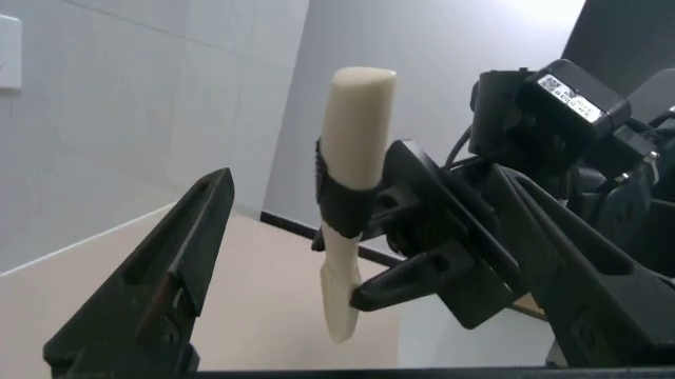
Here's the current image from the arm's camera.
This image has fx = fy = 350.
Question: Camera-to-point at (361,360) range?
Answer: 52.5 centimeters

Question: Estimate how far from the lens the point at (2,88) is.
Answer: 41.1 centimeters

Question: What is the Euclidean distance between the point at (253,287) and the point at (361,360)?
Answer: 22.8 centimeters

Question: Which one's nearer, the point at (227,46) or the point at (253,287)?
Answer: the point at (253,287)

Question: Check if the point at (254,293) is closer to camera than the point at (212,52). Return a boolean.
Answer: true

